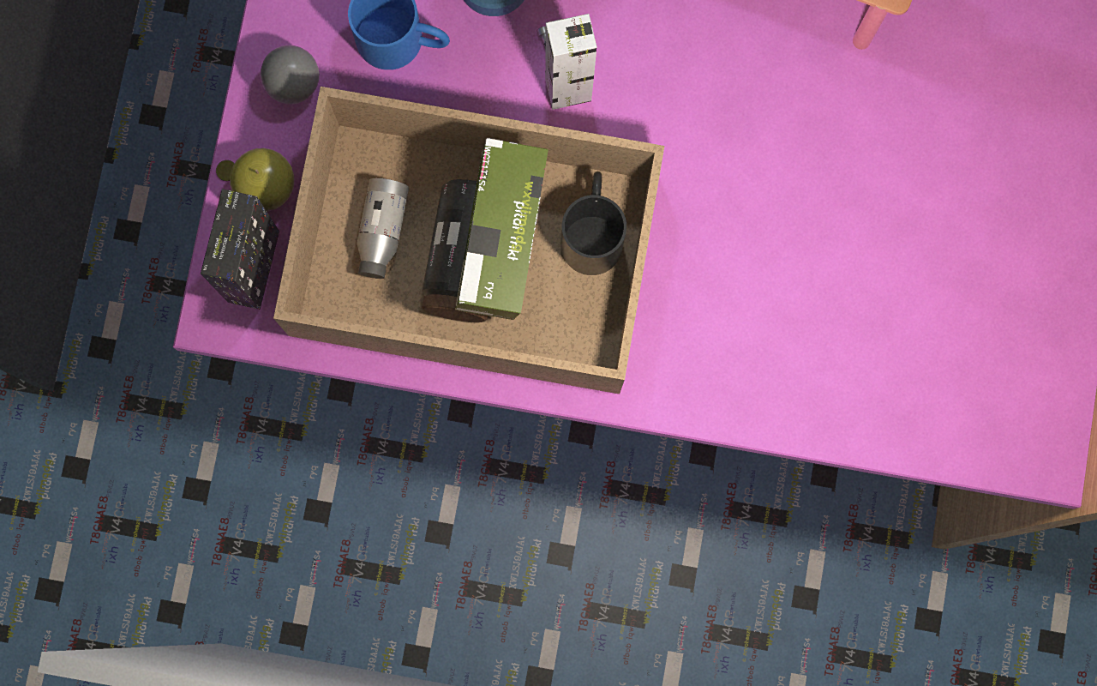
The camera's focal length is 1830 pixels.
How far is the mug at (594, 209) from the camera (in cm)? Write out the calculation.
Actual size ~ 11.6 cm
Edge pixels: (591, 275), (597, 171)
Size in the image = sqrt((597 - 591)**2 + (275 - 171)**2) = 104 px
Distance from the camera = focal length * actual size / size in the image = 1830 * 11.6 / 104 = 204.1 cm
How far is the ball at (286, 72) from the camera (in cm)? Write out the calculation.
Actual size ~ 6.5 cm
Edge pixels: (263, 61), (315, 87)
Size in the image = sqrt((315 - 263)**2 + (87 - 61)**2) = 58 px
Distance from the camera = focal length * actual size / size in the image = 1830 * 6.5 / 58 = 205.1 cm
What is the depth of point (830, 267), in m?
2.08
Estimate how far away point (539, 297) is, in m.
2.07
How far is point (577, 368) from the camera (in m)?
1.94
